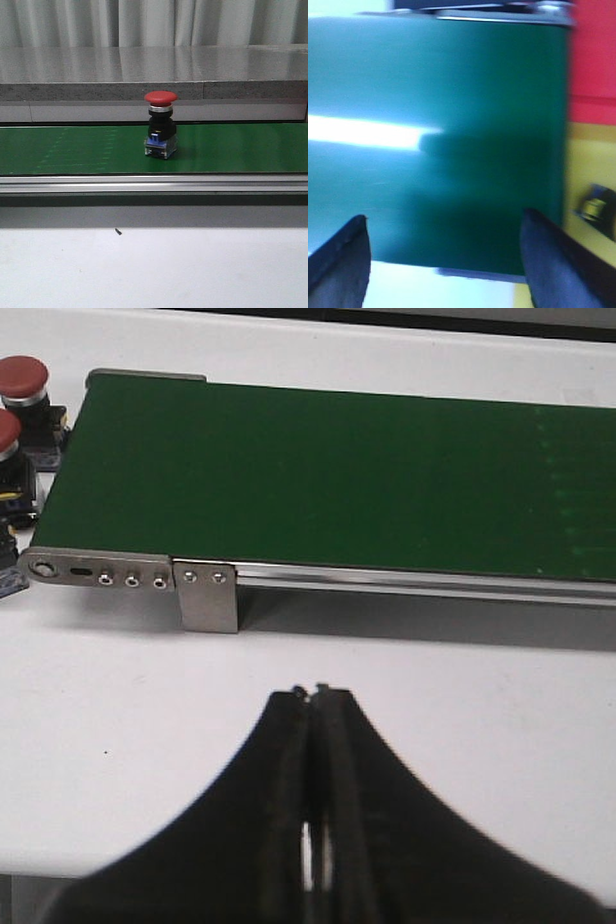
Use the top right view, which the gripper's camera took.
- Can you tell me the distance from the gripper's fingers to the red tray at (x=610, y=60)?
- 0.218 metres
